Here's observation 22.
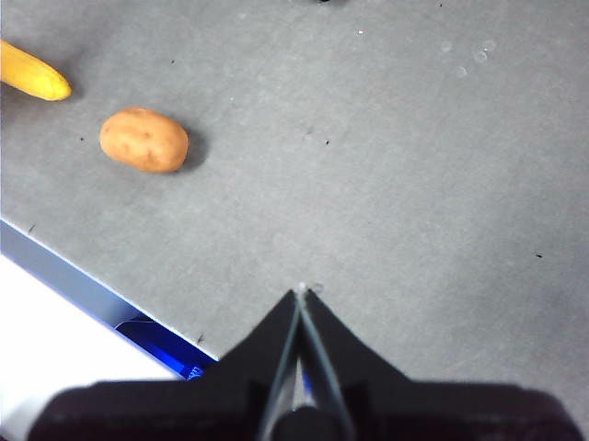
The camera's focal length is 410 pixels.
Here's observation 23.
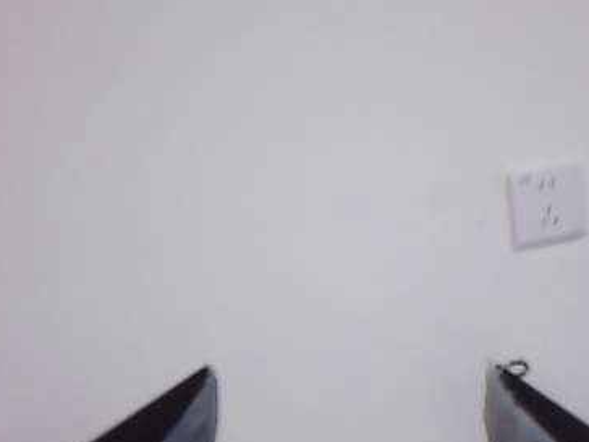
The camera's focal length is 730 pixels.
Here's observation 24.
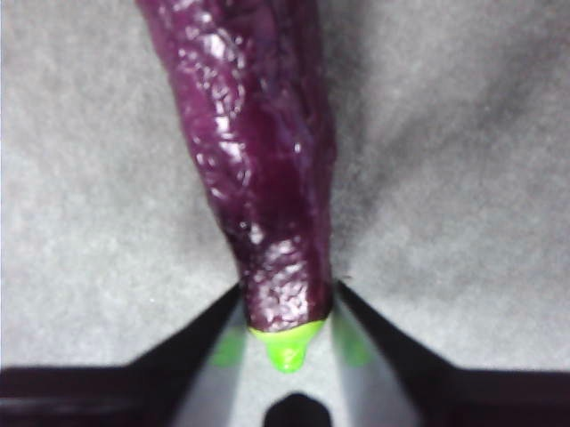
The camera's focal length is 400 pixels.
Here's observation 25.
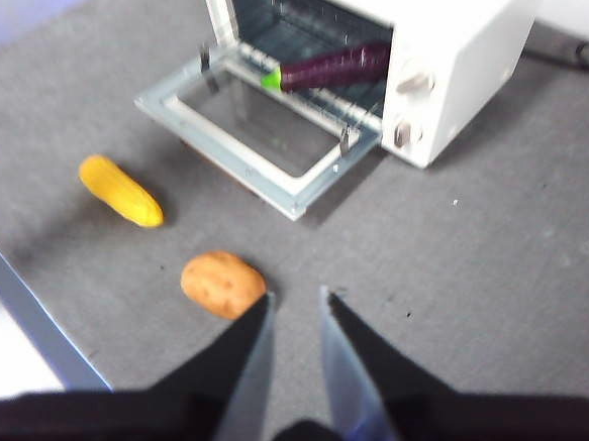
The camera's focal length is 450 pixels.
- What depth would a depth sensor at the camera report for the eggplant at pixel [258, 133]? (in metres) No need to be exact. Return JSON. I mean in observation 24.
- {"result_m": 0.08}
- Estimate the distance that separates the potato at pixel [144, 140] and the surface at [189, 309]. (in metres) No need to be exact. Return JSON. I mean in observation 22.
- {"result_m": 0.17}
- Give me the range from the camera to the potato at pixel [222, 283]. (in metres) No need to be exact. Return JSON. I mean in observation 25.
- {"result_m": 0.45}
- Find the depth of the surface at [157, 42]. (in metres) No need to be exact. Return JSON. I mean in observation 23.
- {"result_m": 0.79}
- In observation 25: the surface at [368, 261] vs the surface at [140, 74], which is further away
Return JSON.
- {"result": "surface at [140, 74]"}
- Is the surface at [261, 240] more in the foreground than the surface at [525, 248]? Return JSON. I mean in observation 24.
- {"result": true}
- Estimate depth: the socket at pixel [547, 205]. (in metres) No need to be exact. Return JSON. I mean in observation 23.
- {"result_m": 0.82}
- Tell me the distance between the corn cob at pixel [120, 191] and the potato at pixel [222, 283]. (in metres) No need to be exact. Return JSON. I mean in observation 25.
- {"result_m": 0.19}
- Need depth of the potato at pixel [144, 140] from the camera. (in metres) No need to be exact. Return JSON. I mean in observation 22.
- {"result_m": 0.41}
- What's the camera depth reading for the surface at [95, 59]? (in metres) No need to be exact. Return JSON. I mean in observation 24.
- {"result_m": 0.12}
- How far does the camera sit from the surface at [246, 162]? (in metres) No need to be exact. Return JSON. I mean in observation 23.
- {"result_m": 0.81}
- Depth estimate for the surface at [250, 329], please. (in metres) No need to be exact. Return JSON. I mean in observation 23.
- {"result_m": 0.83}
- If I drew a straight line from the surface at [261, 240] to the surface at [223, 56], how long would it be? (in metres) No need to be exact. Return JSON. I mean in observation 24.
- {"result_m": 0.04}
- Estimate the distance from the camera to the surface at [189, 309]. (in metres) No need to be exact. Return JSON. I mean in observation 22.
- {"result_m": 0.41}
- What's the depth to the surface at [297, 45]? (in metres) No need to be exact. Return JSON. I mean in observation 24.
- {"result_m": 0.08}
